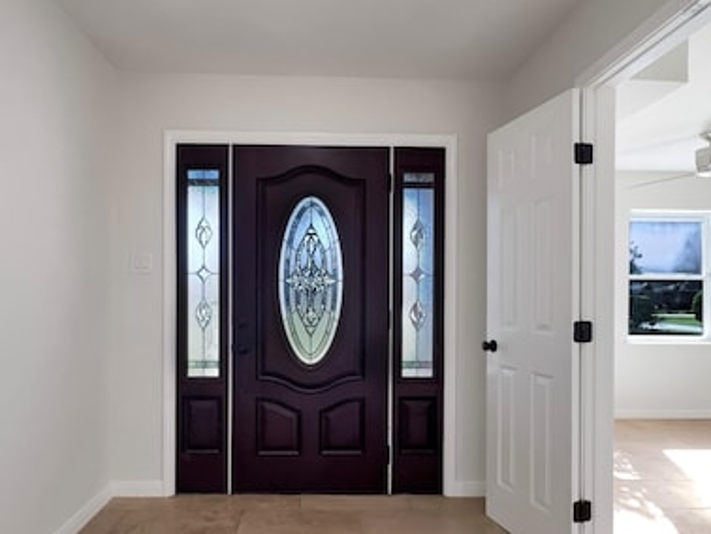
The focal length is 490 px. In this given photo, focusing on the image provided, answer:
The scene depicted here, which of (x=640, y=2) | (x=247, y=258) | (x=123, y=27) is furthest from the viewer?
(x=247, y=258)

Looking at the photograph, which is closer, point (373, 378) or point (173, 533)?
point (173, 533)

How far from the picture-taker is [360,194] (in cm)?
300

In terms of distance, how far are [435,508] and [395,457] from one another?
36 cm

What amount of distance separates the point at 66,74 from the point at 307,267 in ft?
5.06

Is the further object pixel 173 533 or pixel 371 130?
pixel 371 130

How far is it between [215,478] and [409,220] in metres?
1.96

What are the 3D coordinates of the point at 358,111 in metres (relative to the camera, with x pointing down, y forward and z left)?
(-0.91, 3.02, 0.00)

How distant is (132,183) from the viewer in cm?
286

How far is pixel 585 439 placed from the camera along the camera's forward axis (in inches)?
80.9

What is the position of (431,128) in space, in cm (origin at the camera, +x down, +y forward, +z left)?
(-82, 307, -45)

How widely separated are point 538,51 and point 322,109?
1.21 metres

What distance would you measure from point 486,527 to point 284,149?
2396mm

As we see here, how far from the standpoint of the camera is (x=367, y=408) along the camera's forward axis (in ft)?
9.46

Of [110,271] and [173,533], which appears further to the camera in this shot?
[110,271]

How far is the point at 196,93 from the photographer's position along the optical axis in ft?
9.68

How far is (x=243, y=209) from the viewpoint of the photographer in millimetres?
2922

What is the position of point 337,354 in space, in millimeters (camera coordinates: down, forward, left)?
(546, 2909, 120)

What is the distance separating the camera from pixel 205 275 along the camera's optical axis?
114 inches

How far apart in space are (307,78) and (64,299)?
1.84 m

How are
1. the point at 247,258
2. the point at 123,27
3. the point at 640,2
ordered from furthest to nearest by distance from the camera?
the point at 247,258, the point at 123,27, the point at 640,2

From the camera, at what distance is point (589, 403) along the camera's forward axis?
6.78 feet

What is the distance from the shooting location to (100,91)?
106 inches
